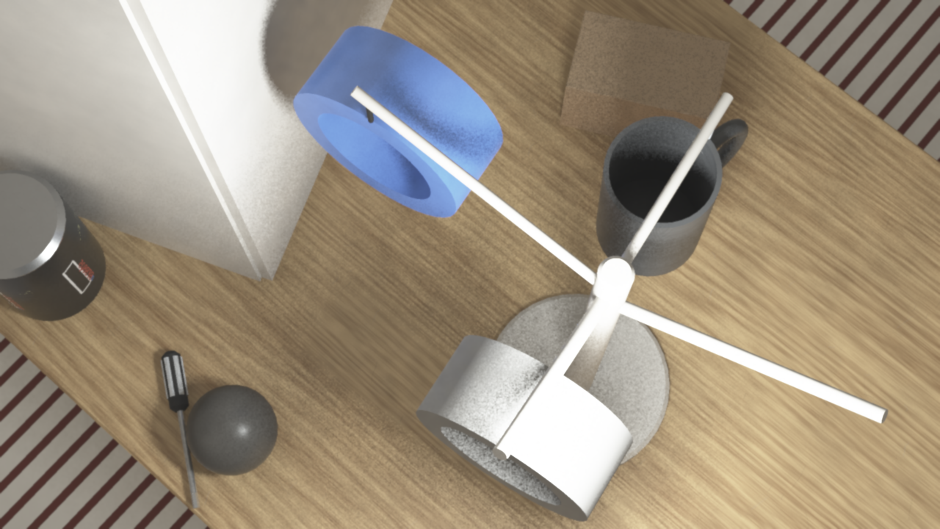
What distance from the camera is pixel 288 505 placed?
91.5cm

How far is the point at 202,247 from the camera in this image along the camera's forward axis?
93.0 cm

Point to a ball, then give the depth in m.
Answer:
(231, 430), 0.871 m

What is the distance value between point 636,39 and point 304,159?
0.247m

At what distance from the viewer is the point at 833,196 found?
98.4 cm

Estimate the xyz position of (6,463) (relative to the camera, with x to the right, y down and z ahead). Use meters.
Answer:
(-0.541, 0.233, 1.576)

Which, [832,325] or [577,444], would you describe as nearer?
[577,444]

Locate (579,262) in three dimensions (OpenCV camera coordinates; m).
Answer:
(0.058, -0.001, 0.713)

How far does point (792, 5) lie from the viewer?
5.772ft

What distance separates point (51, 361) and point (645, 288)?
422 millimetres

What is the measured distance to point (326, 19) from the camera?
2.847 feet

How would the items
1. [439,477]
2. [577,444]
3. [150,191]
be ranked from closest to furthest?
[577,444] < [150,191] < [439,477]

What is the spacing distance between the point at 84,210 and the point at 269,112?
0.700 feet

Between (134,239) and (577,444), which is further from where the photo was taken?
(134,239)

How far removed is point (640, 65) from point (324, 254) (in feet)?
0.854

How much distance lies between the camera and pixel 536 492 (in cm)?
75.0

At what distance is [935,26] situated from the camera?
1.750 m

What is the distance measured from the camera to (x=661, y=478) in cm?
92.1
